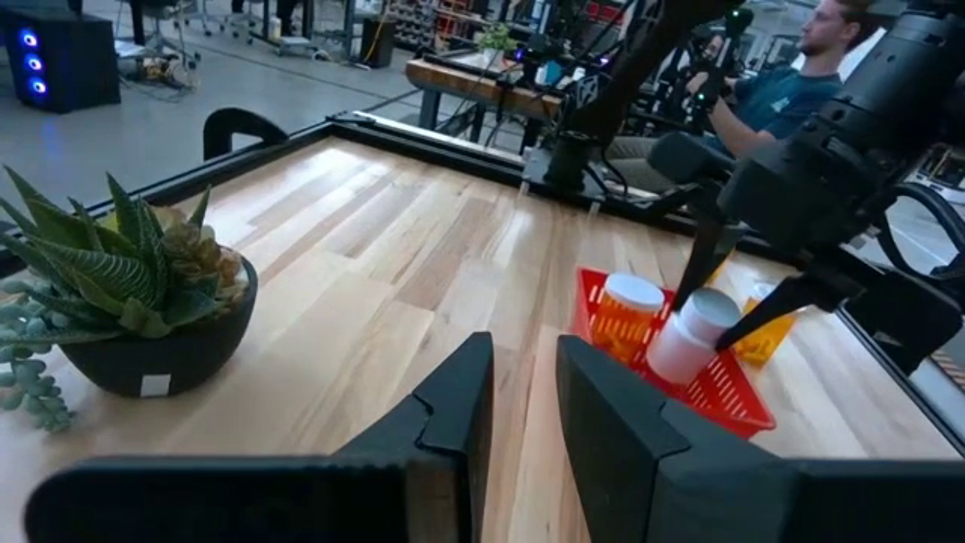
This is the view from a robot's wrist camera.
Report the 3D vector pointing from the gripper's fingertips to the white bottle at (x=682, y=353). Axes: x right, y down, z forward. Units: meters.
(0.125, 0.034, 0.225)
